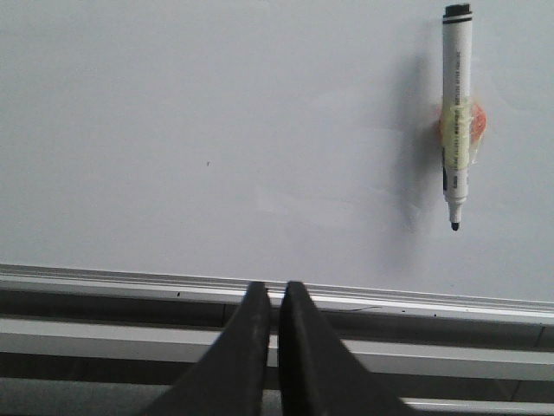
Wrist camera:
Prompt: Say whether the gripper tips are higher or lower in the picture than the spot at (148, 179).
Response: Lower.

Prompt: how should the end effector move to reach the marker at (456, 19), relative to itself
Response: 3.8 in to the right, then 3.0 in up, then 5.8 in forward.

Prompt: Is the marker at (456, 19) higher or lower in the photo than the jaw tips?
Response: Higher.

